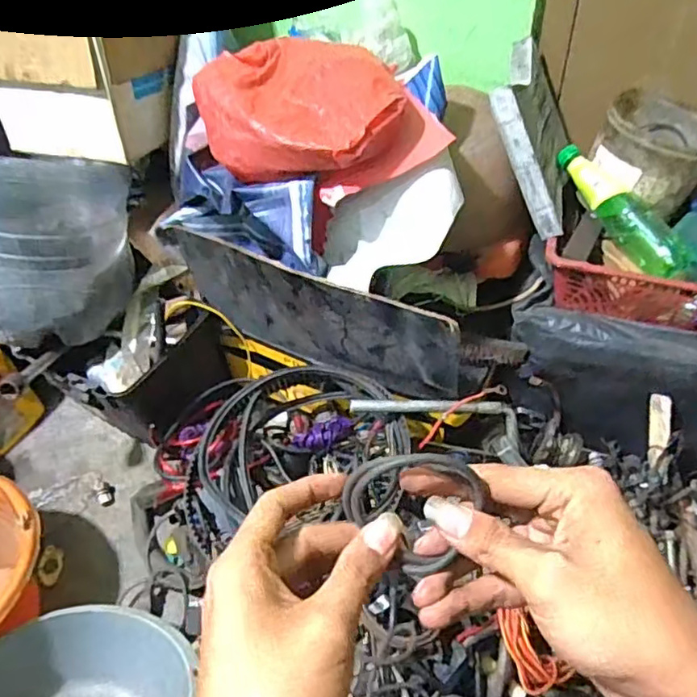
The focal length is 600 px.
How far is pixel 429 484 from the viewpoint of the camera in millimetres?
306

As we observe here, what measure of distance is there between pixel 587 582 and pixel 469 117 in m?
0.655

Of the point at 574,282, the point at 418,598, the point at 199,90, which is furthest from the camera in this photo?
the point at 574,282

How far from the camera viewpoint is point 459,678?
59.4 cm

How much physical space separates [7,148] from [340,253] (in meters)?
0.471

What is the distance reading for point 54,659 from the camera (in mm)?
702

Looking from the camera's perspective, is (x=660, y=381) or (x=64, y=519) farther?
(x=64, y=519)

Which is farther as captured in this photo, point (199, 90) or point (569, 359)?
point (569, 359)

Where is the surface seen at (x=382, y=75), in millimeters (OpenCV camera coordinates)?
(37, -298, 653)

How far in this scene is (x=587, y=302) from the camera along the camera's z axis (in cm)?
77.8

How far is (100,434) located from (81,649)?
1.187 feet

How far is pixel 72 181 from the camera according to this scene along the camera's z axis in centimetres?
74.1

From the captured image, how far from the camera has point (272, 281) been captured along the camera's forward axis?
763 mm

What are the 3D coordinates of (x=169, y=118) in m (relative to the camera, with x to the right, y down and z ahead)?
(-0.232, -0.299, 0.777)

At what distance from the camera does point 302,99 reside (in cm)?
65.3

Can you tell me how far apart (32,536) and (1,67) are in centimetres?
56.1

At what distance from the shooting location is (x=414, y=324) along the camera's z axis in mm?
700

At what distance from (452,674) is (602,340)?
429 mm

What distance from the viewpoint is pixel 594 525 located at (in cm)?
26.4

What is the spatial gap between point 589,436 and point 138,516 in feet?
2.190

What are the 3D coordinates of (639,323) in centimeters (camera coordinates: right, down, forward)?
(36.9, -3.1, 75.9)

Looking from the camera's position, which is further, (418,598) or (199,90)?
(199,90)

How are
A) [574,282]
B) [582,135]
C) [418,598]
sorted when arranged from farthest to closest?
[582,135]
[574,282]
[418,598]
